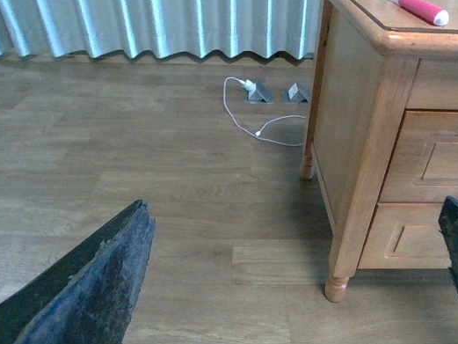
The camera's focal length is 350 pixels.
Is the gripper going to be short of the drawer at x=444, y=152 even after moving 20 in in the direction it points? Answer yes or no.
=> no
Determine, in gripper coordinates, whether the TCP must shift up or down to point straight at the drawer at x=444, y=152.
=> Move down.
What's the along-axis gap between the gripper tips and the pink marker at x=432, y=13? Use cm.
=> 31.5 cm more.
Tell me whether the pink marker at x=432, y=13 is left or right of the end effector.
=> Right, as far as I can tell.
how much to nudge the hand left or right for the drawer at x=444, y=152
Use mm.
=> About 234 mm right, I think.
